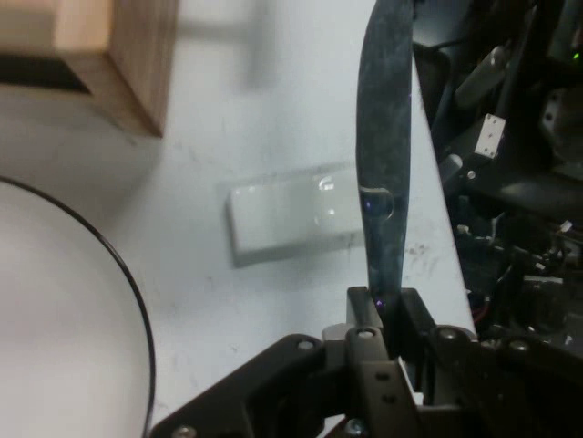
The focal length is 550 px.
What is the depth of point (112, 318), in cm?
24.1
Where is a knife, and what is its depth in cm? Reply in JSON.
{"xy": [387, 155], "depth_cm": 17.9}
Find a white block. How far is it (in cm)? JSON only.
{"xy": [291, 217], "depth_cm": 25.0}
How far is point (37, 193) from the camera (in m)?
0.229
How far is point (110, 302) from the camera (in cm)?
24.1
